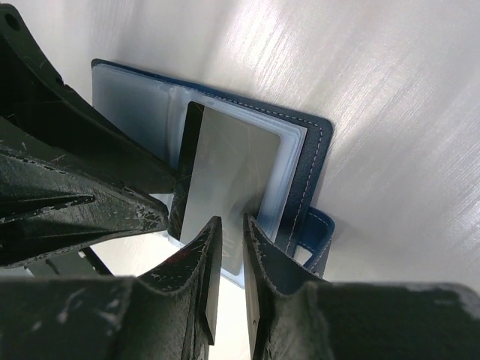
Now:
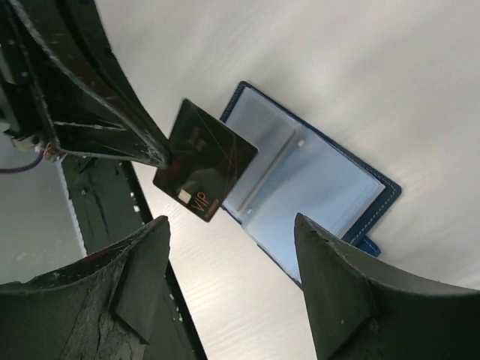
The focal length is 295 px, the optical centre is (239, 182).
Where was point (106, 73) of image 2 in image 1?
moved
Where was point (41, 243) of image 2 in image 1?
hidden
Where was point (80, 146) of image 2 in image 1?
moved
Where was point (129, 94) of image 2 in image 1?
moved
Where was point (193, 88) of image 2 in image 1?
hidden
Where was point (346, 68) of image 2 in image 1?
out of view
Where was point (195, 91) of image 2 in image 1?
hidden
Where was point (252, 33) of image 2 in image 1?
out of view
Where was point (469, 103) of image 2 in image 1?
out of view
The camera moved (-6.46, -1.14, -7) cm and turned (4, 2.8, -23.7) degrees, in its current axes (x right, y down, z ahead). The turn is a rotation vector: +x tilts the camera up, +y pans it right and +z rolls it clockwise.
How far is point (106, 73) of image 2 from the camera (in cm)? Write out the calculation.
In image 1: it moved, so can't triangulate
Depth ≈ 18.4 cm
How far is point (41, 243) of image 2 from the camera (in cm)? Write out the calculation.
In image 1: hidden, so can't triangulate
Depth ≈ 45.5 cm
